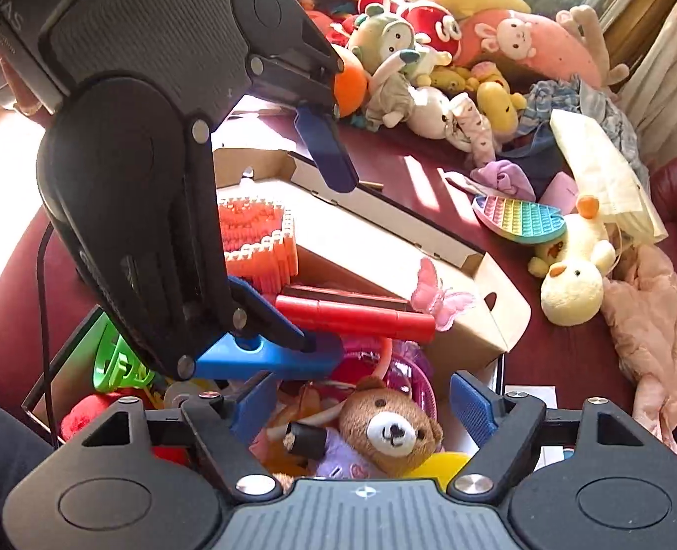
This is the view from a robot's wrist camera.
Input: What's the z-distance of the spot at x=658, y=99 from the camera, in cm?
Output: 86.3 cm
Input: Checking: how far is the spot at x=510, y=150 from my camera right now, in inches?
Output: 32.3 in
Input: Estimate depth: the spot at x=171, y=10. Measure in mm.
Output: 79 mm
